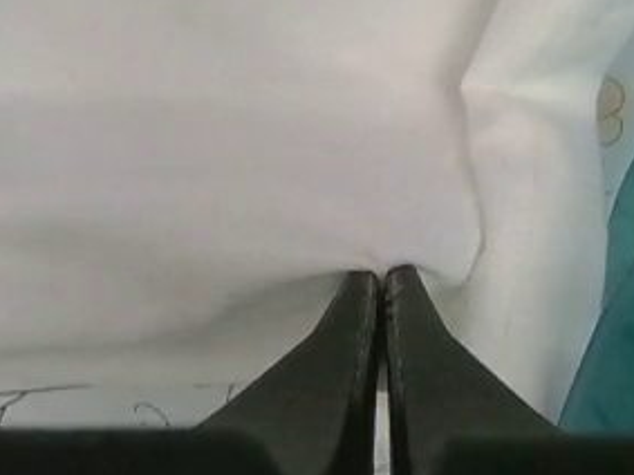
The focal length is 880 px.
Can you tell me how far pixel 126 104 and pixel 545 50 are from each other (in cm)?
8.5

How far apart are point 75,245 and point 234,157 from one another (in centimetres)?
3.8

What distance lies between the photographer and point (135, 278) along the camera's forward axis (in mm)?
192

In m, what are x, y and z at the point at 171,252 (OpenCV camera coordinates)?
(-0.030, 0.003, 0.189)

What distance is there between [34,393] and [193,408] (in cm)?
3.6

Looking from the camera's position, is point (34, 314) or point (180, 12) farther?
point (34, 314)

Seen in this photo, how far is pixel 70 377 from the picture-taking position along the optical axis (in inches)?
8.09

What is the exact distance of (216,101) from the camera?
0.181m

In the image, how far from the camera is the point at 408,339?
106mm

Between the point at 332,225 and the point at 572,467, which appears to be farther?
the point at 332,225

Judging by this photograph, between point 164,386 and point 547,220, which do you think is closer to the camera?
point 547,220

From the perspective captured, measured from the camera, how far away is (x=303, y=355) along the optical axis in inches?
4.04

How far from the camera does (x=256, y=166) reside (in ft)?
0.608

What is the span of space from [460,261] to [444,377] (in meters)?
0.102

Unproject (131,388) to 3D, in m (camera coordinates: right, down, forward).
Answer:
(-0.042, 0.034, 0.209)

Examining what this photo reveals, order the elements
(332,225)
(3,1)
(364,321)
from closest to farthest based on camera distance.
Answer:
(364,321) → (3,1) → (332,225)

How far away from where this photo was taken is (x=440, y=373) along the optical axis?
0.095 metres

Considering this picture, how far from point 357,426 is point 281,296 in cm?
11.8

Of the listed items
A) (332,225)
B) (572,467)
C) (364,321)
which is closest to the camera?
(572,467)

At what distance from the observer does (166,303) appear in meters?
0.196

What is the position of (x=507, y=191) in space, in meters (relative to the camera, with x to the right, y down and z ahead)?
(0.041, -0.010, 0.185)

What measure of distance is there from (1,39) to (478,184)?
10.1 cm

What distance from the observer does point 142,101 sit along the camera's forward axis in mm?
179
